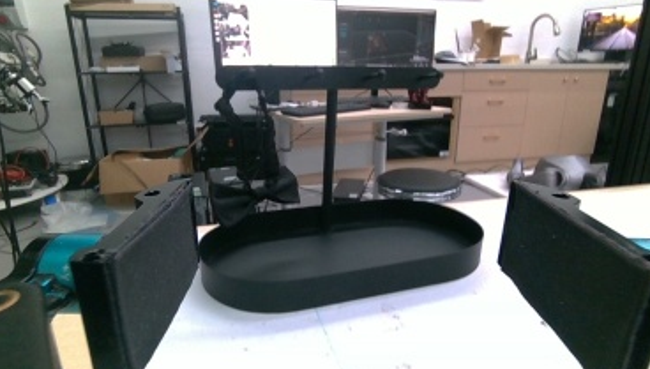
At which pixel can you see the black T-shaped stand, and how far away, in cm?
(331, 129), 43.1 cm

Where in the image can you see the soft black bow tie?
(253,196)

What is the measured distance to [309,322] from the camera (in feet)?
1.001

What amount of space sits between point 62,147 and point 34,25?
86.4 cm

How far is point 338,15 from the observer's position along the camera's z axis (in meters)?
1.892

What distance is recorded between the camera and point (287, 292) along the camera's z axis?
0.311m

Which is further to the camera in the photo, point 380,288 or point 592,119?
point 592,119

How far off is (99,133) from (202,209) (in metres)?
1.885

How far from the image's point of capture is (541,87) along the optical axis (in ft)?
9.952

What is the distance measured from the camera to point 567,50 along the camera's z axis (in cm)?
359.4

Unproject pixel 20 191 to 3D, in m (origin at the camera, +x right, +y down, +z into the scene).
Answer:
(-1.765, 0.042, 2.140)

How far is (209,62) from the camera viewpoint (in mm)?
2942

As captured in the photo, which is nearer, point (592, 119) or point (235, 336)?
point (235, 336)

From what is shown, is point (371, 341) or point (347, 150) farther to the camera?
point (347, 150)

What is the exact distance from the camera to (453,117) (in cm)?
292.8

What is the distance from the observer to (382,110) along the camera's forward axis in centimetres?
175.2

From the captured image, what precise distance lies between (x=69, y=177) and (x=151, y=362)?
9.565 ft

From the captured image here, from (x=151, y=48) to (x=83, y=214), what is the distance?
1362mm

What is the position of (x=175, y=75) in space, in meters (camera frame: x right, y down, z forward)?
(-1.174, -0.860, 2.960)
